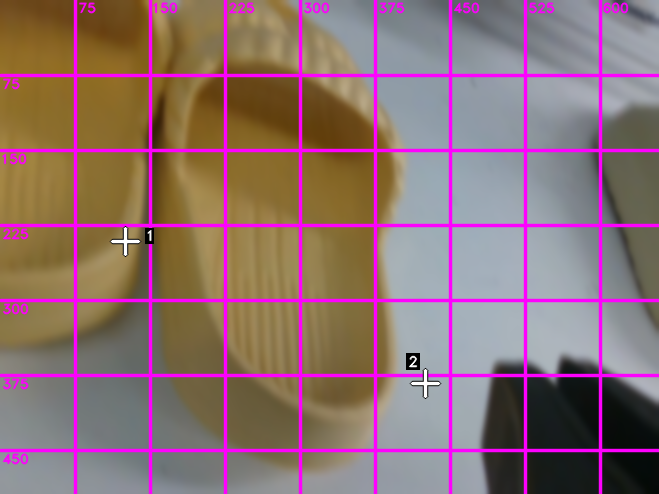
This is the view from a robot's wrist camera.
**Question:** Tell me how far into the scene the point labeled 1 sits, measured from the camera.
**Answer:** 186 millimeters

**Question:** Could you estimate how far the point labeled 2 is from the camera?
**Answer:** 247 millimeters

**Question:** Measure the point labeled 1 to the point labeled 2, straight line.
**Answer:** 129 millimeters

